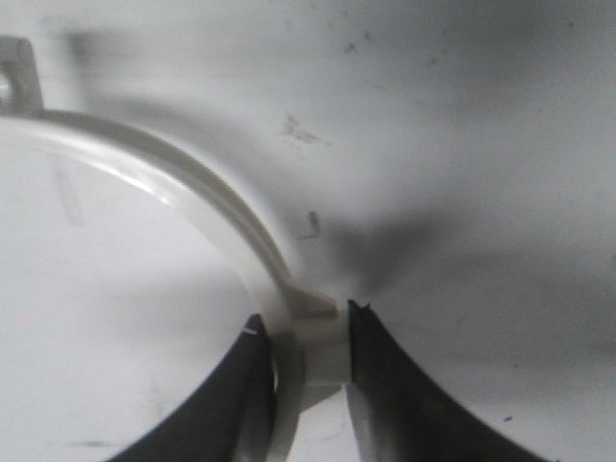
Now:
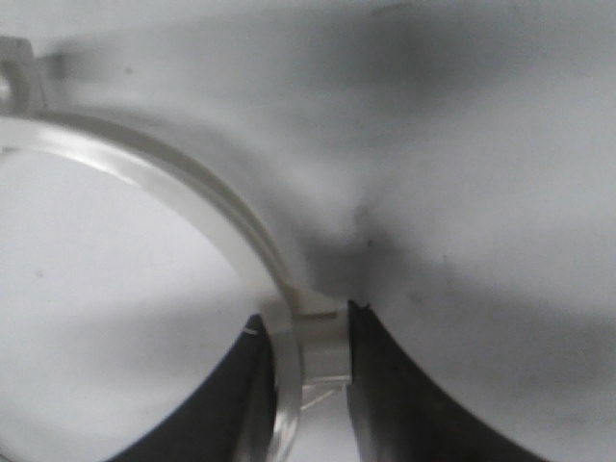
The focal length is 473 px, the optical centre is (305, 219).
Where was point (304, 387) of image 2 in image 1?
moved
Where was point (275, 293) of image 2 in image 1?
moved
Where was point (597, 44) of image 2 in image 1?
out of view
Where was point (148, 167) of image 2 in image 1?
moved
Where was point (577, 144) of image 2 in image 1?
out of view
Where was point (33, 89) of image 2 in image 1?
moved
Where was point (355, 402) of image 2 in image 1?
on the gripper
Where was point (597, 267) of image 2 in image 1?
out of view
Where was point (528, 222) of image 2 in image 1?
out of view
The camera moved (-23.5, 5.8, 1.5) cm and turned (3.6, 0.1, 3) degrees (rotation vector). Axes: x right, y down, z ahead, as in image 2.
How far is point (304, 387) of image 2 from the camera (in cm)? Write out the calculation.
Match in image 1: it moved, so can't triangulate
Estimated depth ≈ 11.7 cm
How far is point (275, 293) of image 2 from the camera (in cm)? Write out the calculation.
Match in image 1: it moved, so can't triangulate
Estimated depth ≈ 11.2 cm
